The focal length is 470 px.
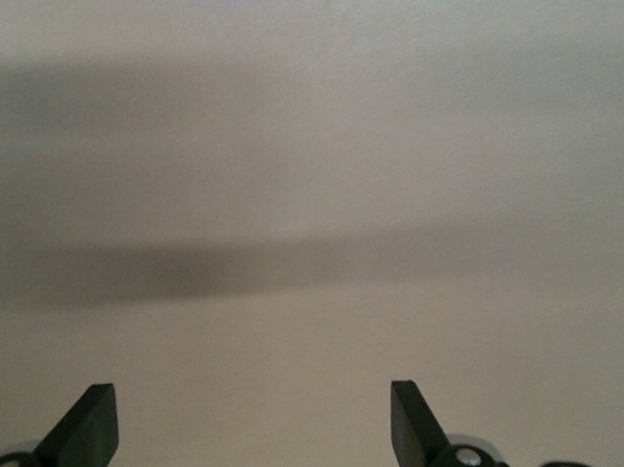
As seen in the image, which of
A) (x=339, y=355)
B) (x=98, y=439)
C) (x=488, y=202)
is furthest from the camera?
(x=339, y=355)

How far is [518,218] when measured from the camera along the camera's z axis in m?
0.27

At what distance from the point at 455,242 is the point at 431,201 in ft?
0.10

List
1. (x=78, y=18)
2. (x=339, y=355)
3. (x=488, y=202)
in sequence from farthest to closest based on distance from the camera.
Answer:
(x=339, y=355)
(x=488, y=202)
(x=78, y=18)

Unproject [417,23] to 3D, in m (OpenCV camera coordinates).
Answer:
(0.049, -0.097, 0.214)

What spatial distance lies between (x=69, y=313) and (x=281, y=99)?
167 mm

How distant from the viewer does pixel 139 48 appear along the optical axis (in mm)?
203

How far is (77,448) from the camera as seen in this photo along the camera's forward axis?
119 millimetres

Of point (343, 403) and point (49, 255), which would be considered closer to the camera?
point (49, 255)

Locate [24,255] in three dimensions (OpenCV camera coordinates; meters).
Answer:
(-0.151, 0.012, 0.237)

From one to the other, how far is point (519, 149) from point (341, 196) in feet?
0.32

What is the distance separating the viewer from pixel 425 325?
28.8 centimetres

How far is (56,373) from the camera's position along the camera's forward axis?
26.9 cm

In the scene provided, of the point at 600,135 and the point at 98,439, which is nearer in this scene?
the point at 98,439

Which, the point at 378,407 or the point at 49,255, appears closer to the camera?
the point at 49,255

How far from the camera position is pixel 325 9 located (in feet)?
0.68

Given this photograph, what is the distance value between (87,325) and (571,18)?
296 mm

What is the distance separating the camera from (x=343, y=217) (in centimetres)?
25.1

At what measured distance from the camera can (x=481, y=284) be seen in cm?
28.0

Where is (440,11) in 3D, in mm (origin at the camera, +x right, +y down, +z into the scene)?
(59, -102, 213)

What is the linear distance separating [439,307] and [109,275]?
0.19 metres

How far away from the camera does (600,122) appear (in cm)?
24.6

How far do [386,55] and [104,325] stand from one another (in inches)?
8.23
